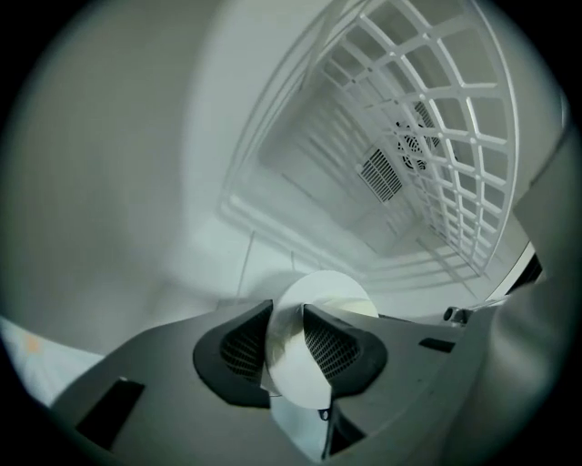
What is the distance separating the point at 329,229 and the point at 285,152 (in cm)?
14.7

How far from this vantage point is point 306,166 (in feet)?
0.585

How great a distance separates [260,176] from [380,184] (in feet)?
0.628

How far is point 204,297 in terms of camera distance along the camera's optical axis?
0.273 ft

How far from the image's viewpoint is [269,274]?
0.144m

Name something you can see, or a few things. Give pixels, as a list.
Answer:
- white wire shelf (436,136)

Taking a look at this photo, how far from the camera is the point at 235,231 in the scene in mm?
149

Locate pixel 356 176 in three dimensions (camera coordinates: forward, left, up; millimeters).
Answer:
(189, -98, 87)

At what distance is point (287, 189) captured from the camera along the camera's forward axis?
19.6 cm

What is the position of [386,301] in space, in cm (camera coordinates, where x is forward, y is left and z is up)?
(24.2, -20.2, -14.6)

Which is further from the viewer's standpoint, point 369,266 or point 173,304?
point 369,266

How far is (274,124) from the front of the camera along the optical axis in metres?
0.133

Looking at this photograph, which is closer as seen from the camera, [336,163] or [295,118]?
[295,118]

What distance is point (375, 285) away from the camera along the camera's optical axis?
278mm

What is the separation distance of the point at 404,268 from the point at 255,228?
308 mm

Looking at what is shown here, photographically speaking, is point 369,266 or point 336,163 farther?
point 369,266

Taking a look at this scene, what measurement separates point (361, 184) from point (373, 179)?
0.073 ft

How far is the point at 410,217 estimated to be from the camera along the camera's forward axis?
23.5 cm
